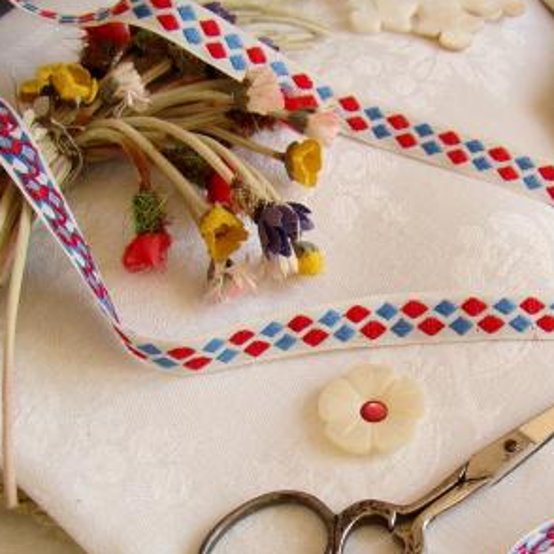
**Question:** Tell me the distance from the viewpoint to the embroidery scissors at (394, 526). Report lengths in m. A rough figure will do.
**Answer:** roughly 0.33 m

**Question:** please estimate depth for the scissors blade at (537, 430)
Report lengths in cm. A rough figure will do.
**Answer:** roughly 34 cm

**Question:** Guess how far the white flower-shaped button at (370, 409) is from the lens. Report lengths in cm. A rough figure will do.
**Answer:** roughly 35 cm

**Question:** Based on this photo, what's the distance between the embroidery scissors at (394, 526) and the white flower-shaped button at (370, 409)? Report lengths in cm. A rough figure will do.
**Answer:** roughly 3 cm

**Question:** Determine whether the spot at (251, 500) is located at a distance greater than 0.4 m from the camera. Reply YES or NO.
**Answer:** NO

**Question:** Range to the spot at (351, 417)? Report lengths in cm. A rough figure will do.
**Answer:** roughly 35 cm

